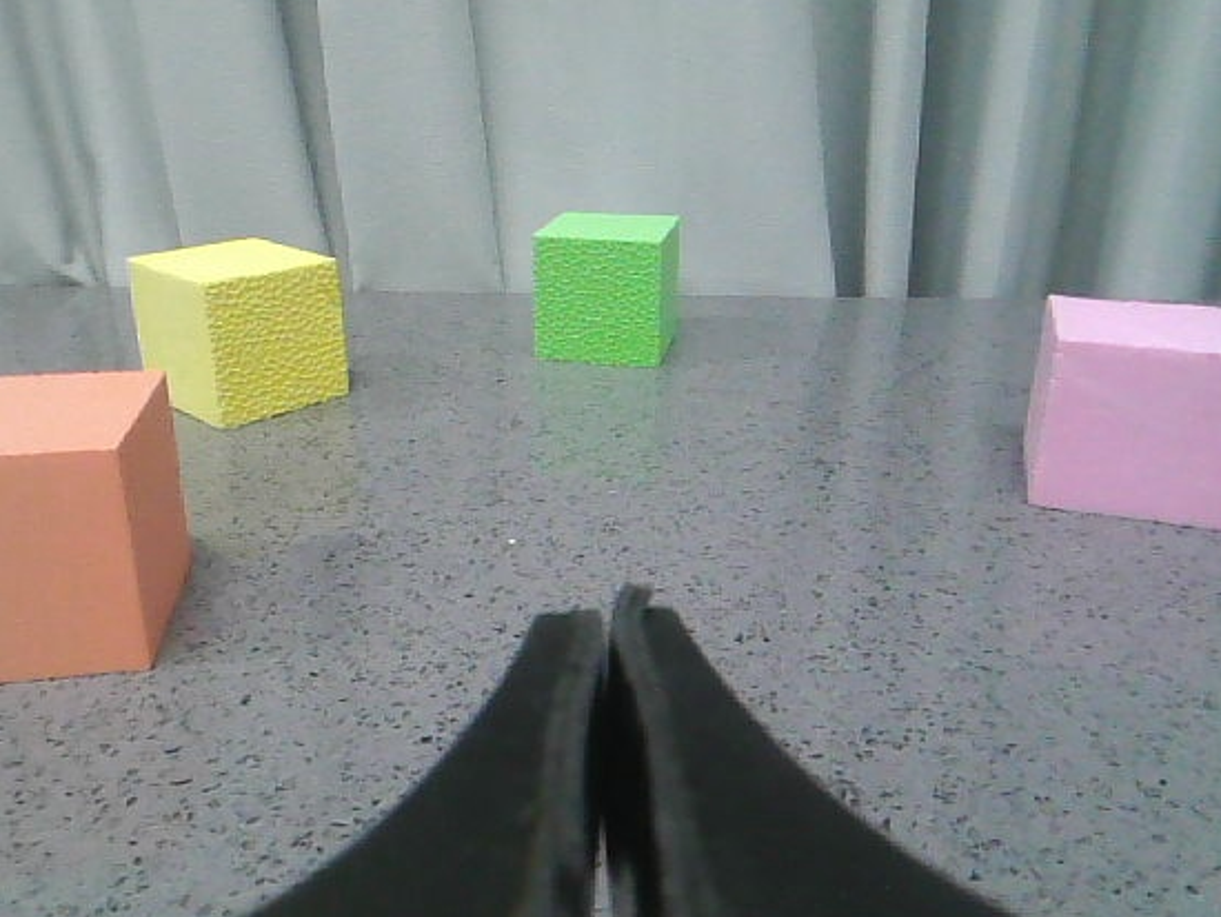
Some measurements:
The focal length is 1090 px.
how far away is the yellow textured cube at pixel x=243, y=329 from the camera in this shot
430 mm

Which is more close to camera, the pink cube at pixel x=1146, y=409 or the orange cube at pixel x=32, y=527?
The orange cube

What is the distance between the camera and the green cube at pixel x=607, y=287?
503 mm

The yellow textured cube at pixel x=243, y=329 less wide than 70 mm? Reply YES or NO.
NO

